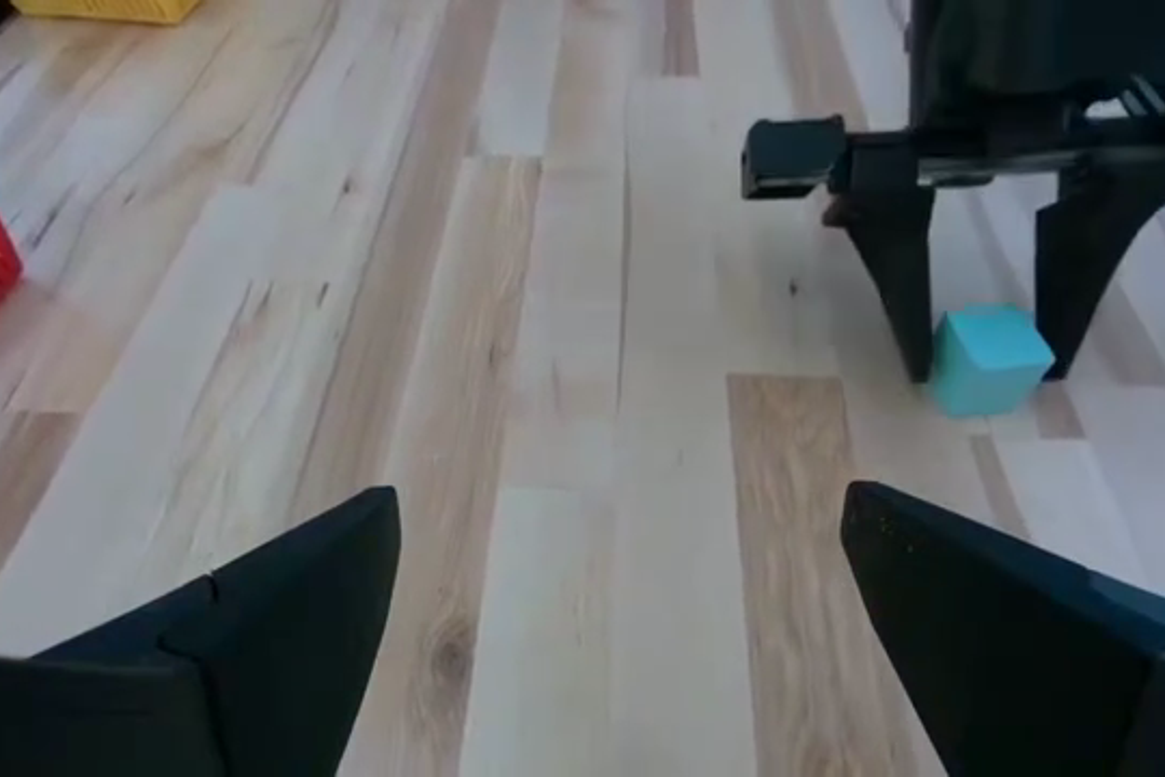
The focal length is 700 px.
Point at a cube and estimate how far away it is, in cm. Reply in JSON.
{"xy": [993, 359], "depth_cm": 25.4}
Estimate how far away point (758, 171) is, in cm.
26.1
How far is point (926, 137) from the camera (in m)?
0.25
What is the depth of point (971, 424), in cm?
27.2
